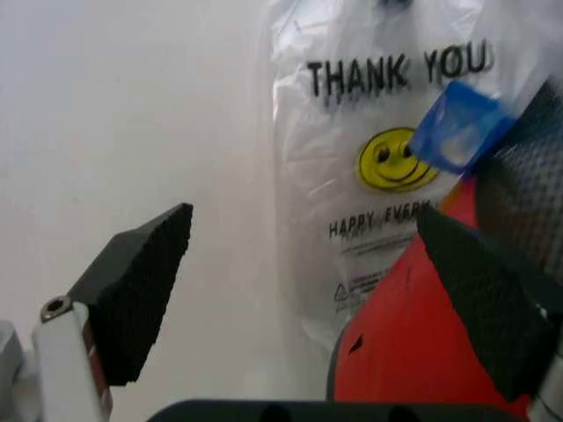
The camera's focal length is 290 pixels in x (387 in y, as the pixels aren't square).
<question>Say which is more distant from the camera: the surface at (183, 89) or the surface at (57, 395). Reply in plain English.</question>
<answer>The surface at (183, 89) is deeper.</answer>
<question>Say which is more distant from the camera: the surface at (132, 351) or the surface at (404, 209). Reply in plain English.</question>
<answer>The surface at (404, 209) is deeper.</answer>
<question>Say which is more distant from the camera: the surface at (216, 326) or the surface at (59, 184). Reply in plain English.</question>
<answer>The surface at (216, 326) is deeper.</answer>
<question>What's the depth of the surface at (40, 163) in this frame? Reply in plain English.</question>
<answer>Estimated at 30.2 cm.</answer>
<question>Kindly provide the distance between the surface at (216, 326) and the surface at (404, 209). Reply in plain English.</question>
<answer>About 28.5 cm.</answer>
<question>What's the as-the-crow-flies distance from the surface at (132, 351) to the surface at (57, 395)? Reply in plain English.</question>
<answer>They're about 2.9 cm apart.</answer>
